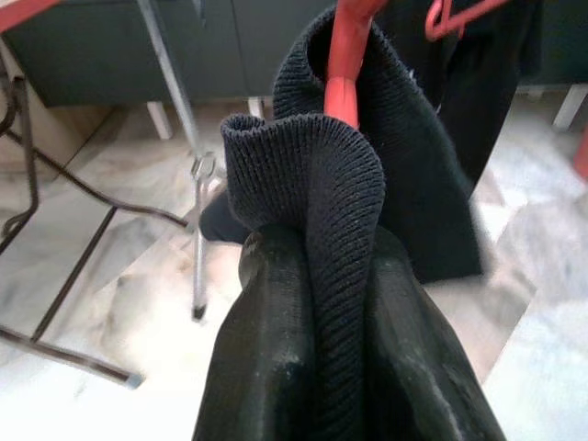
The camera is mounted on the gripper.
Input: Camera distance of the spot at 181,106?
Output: Somewhere near 79.1cm.
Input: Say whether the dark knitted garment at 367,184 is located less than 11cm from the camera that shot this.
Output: Yes.
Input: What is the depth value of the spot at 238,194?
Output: That's 8.9cm.
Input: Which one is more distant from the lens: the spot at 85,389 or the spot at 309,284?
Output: The spot at 85,389.
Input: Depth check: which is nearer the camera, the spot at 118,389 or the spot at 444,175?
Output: Closer: the spot at 444,175
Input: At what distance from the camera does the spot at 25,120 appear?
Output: Looks like 82.1cm.
